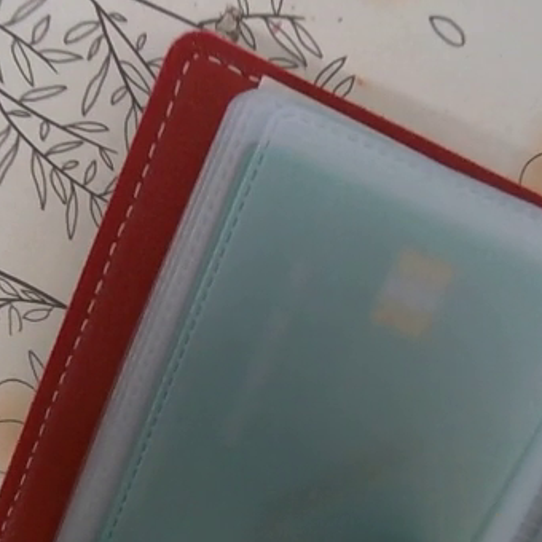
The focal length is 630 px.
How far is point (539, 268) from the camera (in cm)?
8.5
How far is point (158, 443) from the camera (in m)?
0.090
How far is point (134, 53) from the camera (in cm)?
9.1
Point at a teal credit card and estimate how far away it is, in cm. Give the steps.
Position in the image: (377, 354)
Edge pixels: (155, 398), (483, 526)
Size in the image = sqrt((483 - 155)**2 + (526 - 398)**2) = 352 px
Physical size ~ 5.2 cm
Depth = focal length * physical size / size in the image = 630 * 5.2 / 352 = 9.3 cm
